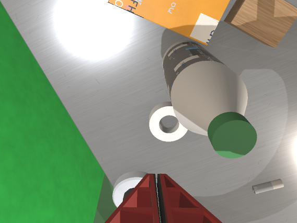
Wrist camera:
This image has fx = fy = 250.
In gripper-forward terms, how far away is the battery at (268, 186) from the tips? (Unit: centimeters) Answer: 25.5 cm from the fingertips.
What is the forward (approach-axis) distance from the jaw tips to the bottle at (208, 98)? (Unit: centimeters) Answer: Still 8.8 cm.
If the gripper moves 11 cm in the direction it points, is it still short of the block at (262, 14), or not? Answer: yes
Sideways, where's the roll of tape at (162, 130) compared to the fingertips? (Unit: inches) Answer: Just about 1.3 in right.
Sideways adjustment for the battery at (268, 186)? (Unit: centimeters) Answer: 22.3 cm right to line up with the battery at (268, 186).
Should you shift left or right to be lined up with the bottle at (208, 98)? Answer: Should be right.
